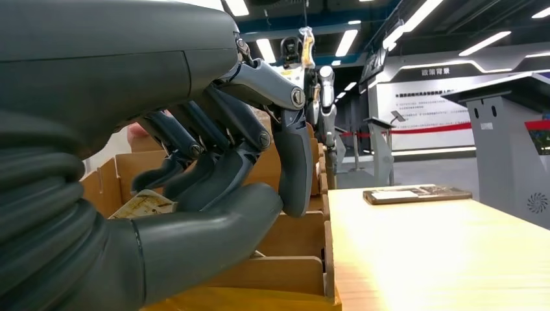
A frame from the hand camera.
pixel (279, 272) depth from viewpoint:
5.3 in.
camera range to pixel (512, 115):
45.9 in.
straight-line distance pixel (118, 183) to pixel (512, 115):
58.0 in.
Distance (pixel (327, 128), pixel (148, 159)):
80.8 in.
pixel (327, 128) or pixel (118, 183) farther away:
Pixel (327, 128).
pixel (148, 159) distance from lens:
10.1 in.
